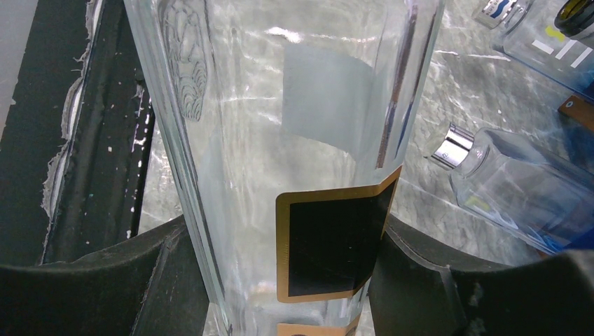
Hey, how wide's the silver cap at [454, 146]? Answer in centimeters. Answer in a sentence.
The true width of the silver cap at [454, 146] is 2.9 cm.
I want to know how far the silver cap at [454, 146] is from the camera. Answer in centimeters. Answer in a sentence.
Looking through the camera, the silver cap at [454, 146] is about 22.3 cm away.
